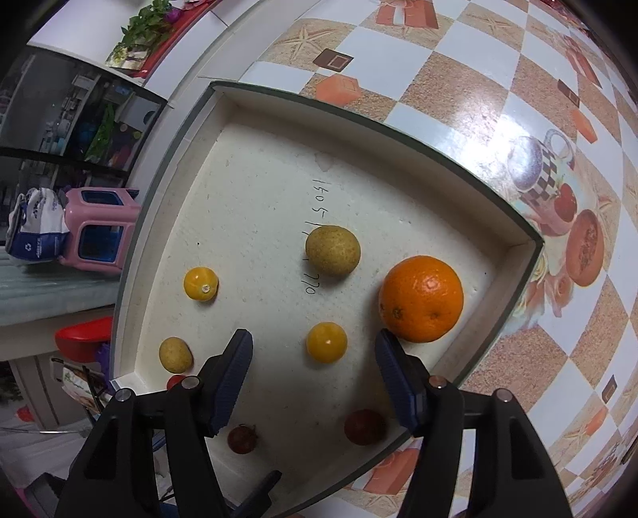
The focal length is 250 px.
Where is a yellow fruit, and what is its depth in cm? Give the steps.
Location: (326, 342)
Opposite edges: (306, 342), (347, 342)
Size in the image = 347 − 306 = 41 px
Actual size ≈ 2.1 cm
Depth = focal length × actual size ÷ size in the image = 250 × 2.1 ÷ 41 = 12.8 cm
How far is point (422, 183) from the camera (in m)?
0.114
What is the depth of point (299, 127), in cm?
13.4
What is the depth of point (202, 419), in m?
0.062
